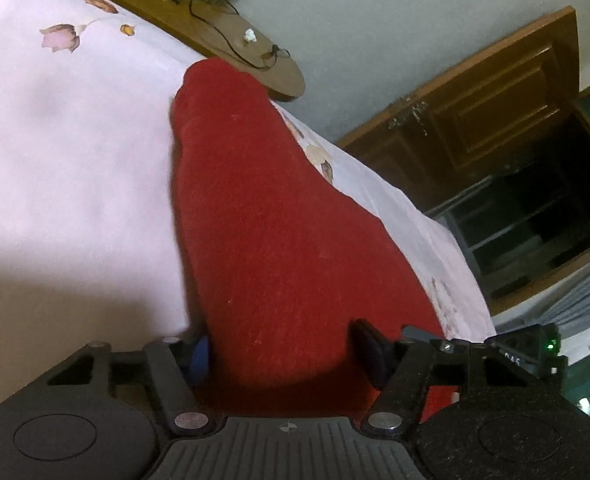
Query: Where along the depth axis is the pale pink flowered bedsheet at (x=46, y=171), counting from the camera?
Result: 10 cm.
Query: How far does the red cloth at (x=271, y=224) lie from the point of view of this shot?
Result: 13 cm.
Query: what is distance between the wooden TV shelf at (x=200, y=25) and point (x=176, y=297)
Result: 65 cm.
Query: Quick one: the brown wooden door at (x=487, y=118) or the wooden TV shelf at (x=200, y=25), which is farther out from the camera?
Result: The brown wooden door.
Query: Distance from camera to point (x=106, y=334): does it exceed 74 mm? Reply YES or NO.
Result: YES.
